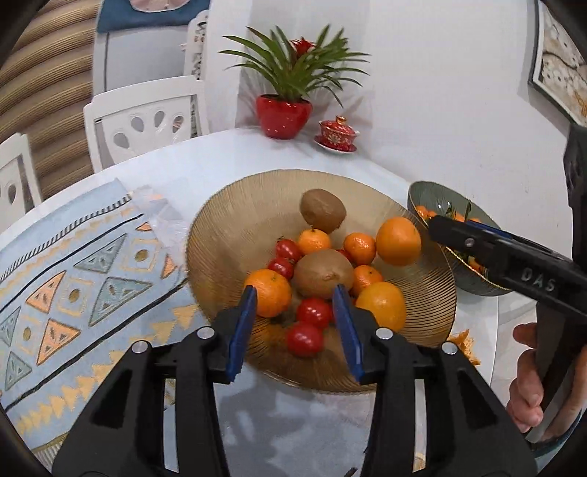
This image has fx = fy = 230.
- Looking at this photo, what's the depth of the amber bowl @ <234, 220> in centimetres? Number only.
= 24.7
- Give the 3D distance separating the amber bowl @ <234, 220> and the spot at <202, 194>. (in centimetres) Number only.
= 13.1
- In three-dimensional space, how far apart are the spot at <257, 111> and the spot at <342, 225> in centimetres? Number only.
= 43.8
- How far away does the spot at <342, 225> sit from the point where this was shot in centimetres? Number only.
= 30.5
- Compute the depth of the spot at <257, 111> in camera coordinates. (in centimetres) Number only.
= 54.8
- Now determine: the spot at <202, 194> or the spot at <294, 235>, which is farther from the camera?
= spot at <202, 194>
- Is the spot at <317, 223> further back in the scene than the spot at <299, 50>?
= No.
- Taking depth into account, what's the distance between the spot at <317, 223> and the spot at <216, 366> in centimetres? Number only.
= 22.2
